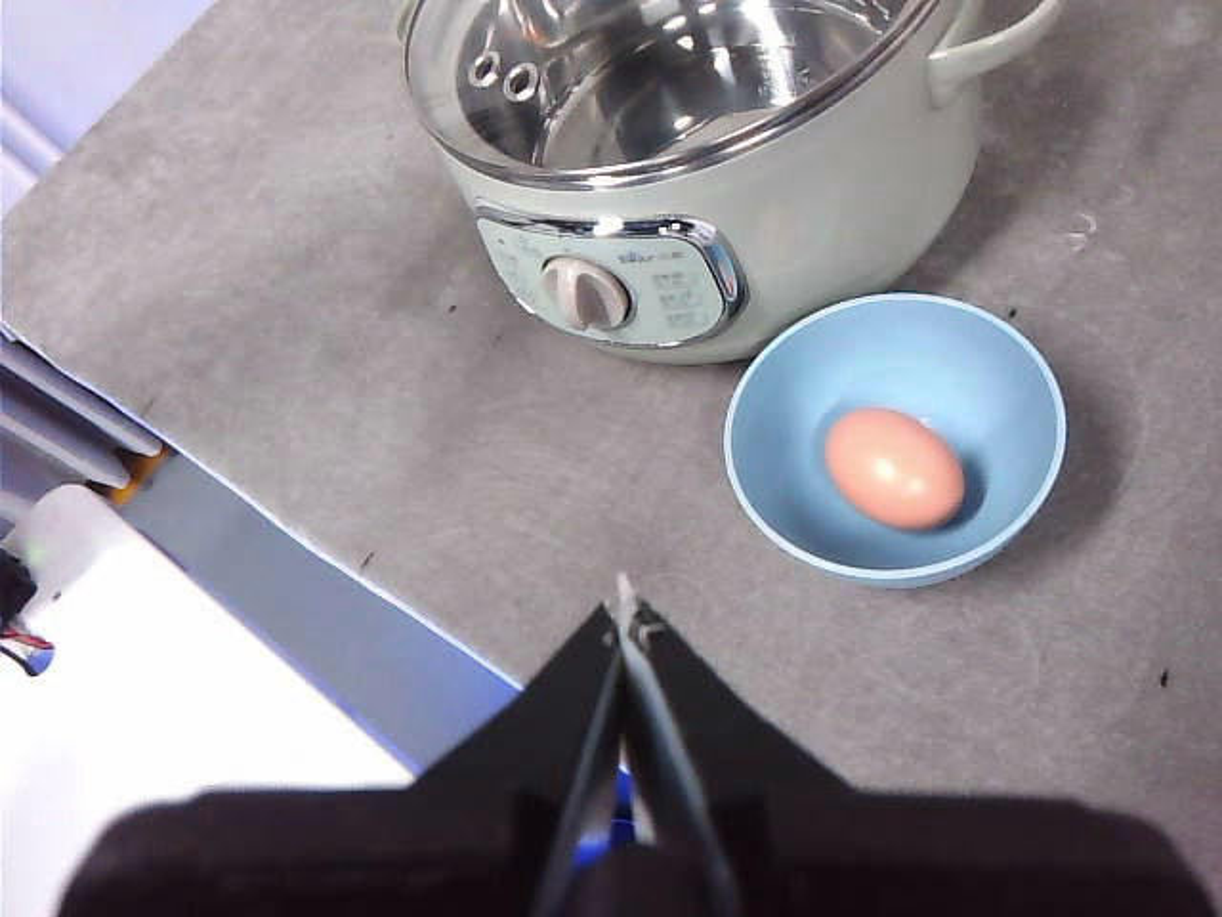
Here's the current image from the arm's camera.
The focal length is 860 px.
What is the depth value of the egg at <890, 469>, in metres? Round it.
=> About 0.33 metres.
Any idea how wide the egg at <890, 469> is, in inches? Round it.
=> About 2 inches.
